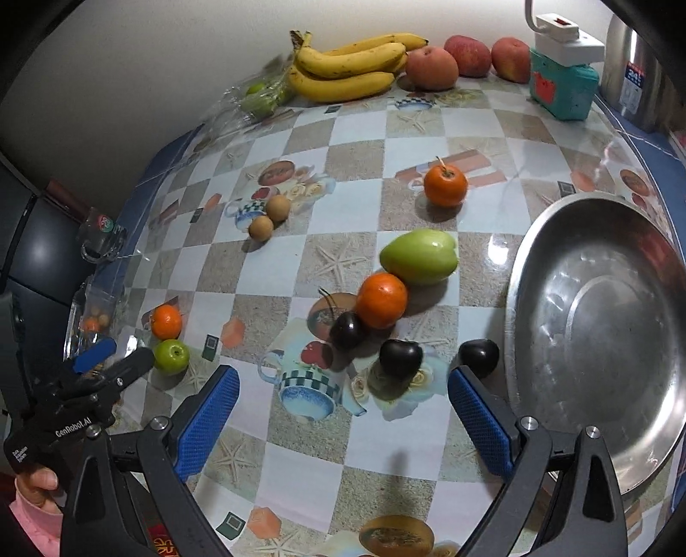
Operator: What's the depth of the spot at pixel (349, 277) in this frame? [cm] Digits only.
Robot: 21.2
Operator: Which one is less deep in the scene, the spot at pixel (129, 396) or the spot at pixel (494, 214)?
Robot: spot at pixel (494, 214)
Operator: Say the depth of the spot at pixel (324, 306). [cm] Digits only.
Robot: 21.0
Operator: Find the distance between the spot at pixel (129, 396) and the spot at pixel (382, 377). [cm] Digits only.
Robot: 35.3
